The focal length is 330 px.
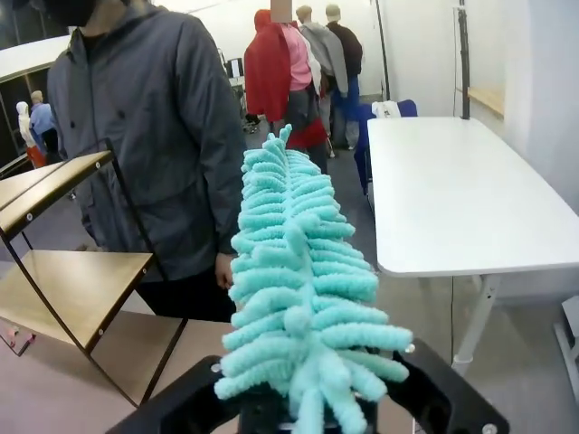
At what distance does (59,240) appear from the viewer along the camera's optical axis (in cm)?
280.4

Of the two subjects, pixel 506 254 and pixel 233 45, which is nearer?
pixel 506 254

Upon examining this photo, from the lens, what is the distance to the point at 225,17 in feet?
12.357

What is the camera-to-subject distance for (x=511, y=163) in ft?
3.034

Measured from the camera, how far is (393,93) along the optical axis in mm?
3139

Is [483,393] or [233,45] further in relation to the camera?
[233,45]

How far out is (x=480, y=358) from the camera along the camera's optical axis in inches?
44.00

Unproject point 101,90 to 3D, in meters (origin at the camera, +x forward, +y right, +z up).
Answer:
(0.550, -0.383, 0.273)

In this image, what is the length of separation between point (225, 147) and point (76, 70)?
38.8cm

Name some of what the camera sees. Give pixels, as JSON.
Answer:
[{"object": "fluffy teal duster", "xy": [298, 289]}]

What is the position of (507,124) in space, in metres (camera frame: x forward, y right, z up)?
(1.192, 0.986, 0.452)

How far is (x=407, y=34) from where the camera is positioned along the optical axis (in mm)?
2763

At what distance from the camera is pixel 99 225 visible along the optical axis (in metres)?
0.694

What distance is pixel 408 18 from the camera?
267.2 cm

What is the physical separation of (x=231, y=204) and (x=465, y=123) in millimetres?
1208

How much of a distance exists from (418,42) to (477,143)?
234.4cm

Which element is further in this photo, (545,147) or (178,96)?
(545,147)

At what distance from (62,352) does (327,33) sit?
3023 mm
